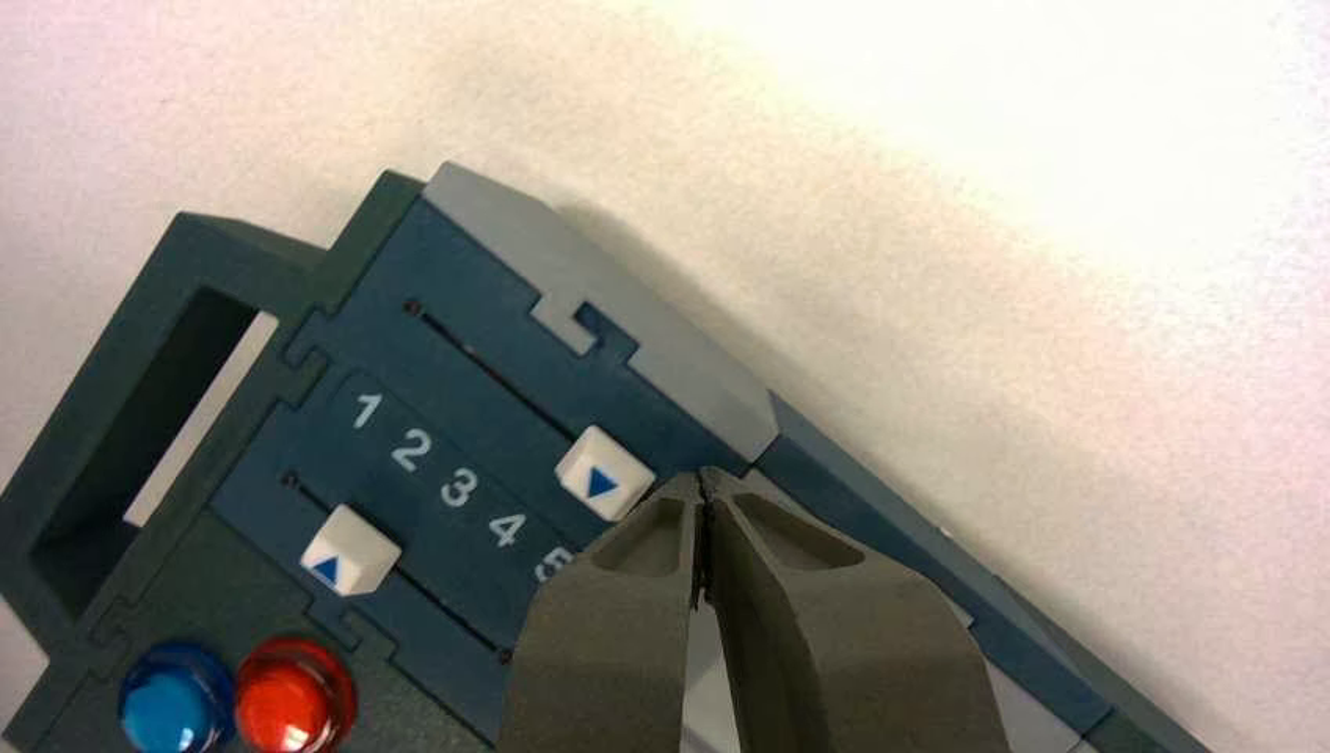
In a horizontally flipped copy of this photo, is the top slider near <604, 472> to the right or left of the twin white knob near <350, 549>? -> left
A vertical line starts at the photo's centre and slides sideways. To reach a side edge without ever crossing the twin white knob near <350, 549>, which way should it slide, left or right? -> right
